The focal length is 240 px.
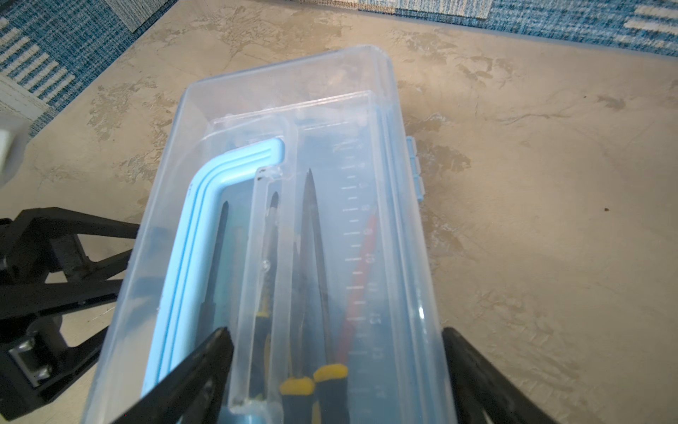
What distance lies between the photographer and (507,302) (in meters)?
0.187

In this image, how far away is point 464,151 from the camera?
24.4cm

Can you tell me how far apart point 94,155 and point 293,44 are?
335mm

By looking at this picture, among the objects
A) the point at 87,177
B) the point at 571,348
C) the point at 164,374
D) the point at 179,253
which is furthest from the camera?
the point at 87,177

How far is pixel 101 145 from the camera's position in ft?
1.179

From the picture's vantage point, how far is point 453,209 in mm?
223

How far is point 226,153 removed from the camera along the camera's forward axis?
5.25 inches

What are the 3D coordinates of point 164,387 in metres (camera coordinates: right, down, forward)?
(-0.047, 0.046, 0.066)

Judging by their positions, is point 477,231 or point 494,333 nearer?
point 494,333

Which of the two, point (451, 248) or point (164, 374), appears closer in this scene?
point (164, 374)

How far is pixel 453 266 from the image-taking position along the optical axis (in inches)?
8.03

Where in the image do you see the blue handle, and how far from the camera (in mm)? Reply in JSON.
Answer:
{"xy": [205, 205], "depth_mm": 128}

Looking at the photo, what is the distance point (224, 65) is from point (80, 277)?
32.8 centimetres

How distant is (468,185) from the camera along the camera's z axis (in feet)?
0.751

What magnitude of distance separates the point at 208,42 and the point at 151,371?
1.596 feet

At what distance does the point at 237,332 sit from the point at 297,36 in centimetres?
40.5

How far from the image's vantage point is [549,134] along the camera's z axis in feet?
0.770

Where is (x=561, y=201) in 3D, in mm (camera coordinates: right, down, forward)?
(198, -6, 208)
